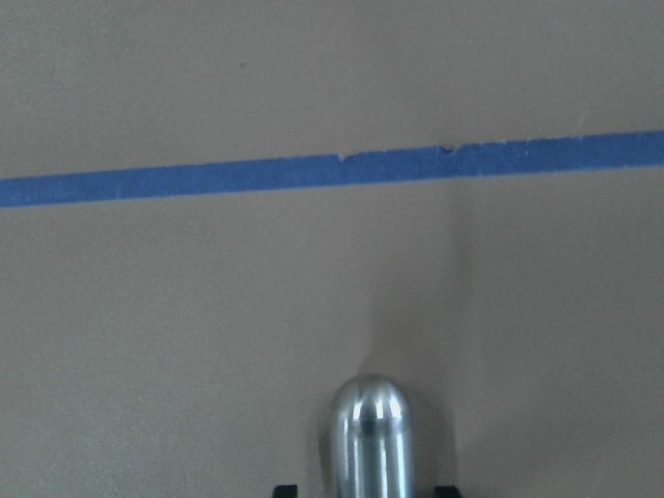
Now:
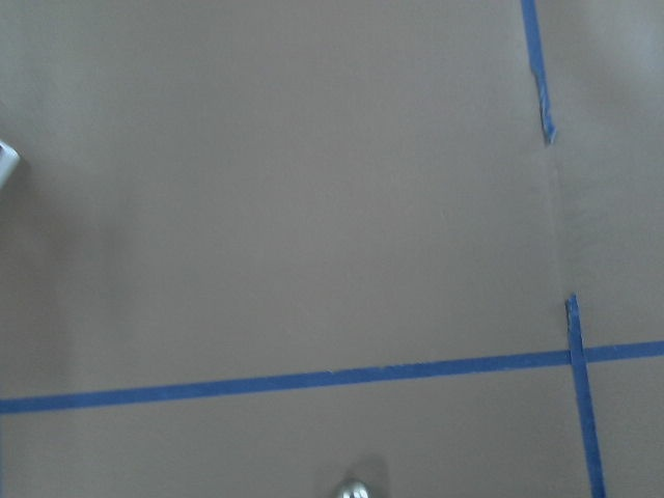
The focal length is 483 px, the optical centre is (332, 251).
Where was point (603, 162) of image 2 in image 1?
out of view
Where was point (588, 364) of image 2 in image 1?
out of view
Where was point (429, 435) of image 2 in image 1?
[506, 288]
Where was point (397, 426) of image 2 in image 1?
[436, 266]
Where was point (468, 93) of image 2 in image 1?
out of view
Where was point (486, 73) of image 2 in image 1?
out of view
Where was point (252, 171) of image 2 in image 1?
out of view
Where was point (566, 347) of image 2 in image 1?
out of view
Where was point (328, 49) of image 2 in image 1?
out of view
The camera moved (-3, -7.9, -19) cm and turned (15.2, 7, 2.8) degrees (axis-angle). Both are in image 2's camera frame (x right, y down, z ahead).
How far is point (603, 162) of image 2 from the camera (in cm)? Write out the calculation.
In image 1: out of view, so can't triangulate
Estimated depth ≈ 36.0 cm
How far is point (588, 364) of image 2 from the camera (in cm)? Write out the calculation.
In image 1: out of view, so can't triangulate
Estimated depth ≈ 34.1 cm
